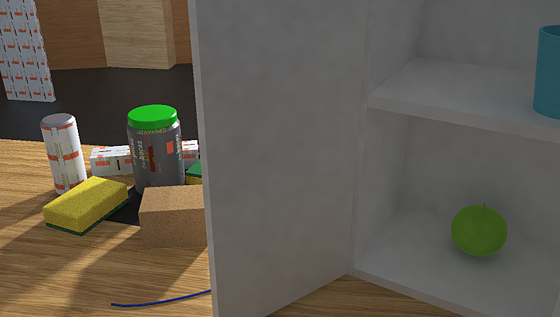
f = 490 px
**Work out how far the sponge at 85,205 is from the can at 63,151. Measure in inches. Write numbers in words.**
Four inches.

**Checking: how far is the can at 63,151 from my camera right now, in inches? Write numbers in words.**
Thirty-one inches.

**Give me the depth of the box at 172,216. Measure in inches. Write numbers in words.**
Twenty-seven inches.

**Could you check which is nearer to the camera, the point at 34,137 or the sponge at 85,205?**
The sponge at 85,205.

